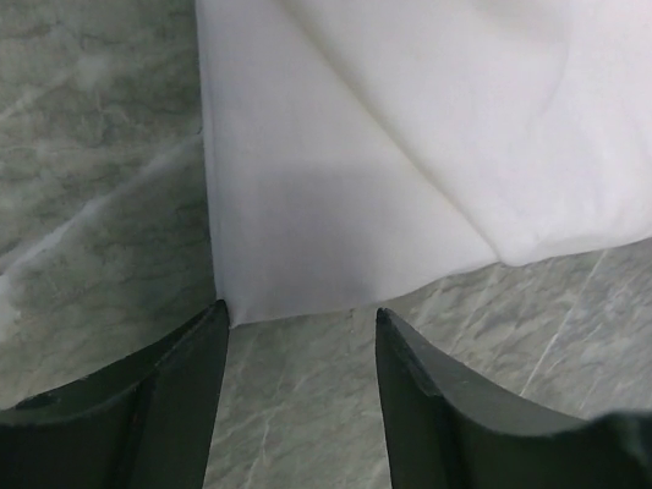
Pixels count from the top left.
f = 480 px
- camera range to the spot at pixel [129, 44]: 11.4 cm.
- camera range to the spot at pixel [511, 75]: 15.3 cm.
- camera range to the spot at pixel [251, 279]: 14.5 cm.
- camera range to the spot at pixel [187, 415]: 10.4 cm.
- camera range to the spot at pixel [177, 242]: 13.9 cm.
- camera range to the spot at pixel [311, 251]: 14.7 cm.
